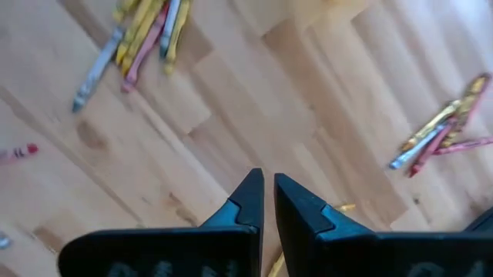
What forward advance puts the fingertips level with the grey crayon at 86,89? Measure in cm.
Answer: That'd be 14 cm.
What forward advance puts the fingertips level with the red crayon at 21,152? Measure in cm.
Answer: That'd be 12 cm.
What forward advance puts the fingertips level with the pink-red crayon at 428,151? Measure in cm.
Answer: That'd be 19 cm.
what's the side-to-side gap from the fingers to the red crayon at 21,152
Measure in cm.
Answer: Best guess: 23 cm left.
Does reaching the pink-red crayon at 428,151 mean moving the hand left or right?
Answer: Right, that's it.
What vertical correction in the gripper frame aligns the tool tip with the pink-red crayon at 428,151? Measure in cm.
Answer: It's 7 cm down in the gripper's frame.
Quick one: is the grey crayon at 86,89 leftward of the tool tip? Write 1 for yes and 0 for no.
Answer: 1
